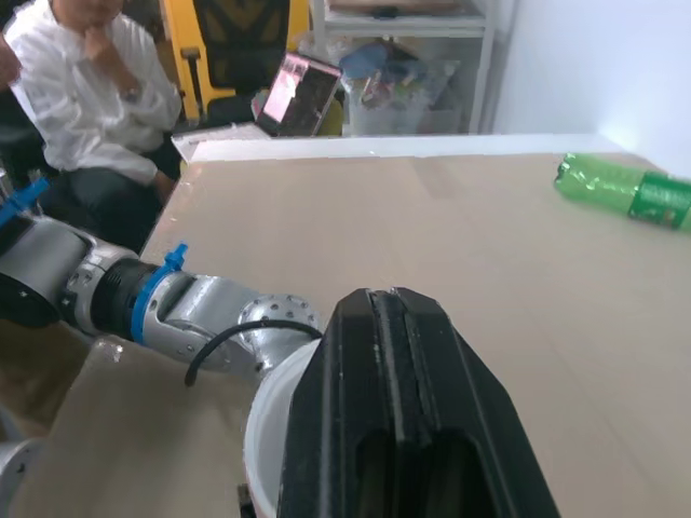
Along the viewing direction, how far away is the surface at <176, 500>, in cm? About 24.2 cm.
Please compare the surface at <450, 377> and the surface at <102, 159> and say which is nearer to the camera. The surface at <450, 377> is in front.
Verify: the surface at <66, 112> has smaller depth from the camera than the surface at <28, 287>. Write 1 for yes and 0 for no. 0
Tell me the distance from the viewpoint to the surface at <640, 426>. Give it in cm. It's roughly 29.3 cm from the lens.
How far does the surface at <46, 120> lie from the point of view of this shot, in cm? The camera is 97.4 cm from the surface at <46, 120>.
